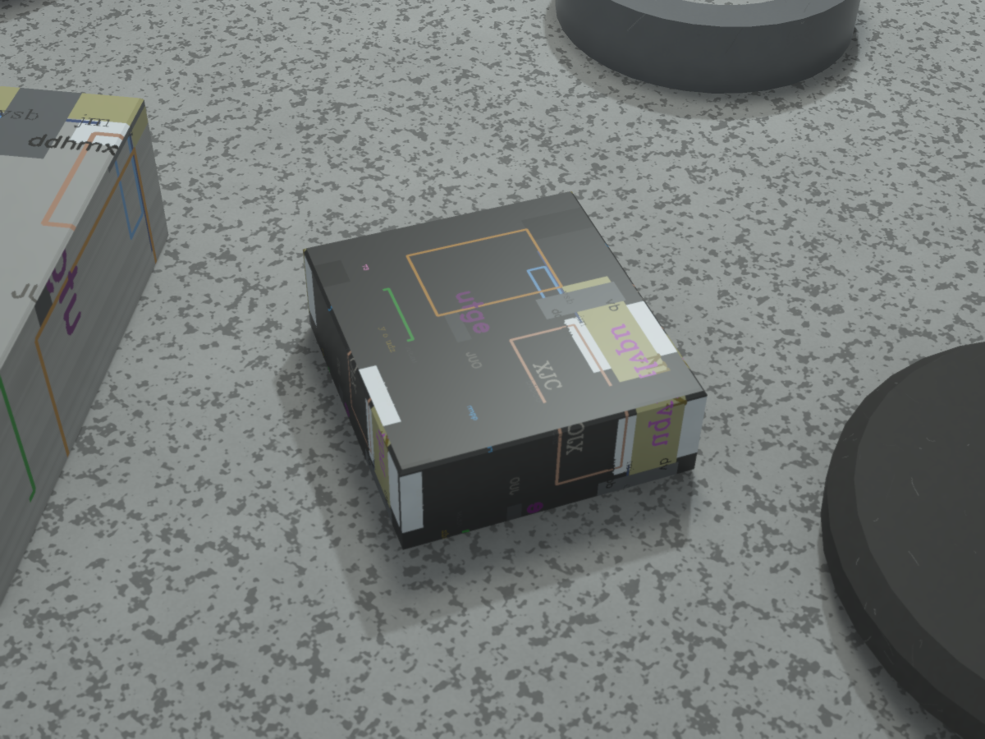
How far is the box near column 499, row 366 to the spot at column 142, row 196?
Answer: 11.3 centimetres
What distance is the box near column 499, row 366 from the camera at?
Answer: 32.3 centimetres
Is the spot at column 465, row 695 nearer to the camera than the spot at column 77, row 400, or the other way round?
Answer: The spot at column 465, row 695
